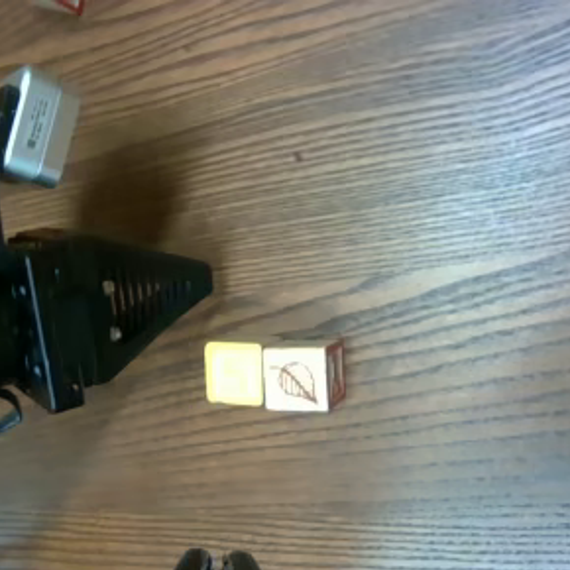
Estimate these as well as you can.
Is the measured width of the yellow block located at (234,356) above 0.07 m?
no
Where the leaf drawing located at (295,382) currently is, that's where the yellow block located at (234,356) should go; what's the move in the camera's left/right, up/down and forward/back directions? [meters]
right 0.028, down 0.012 and back 0.013
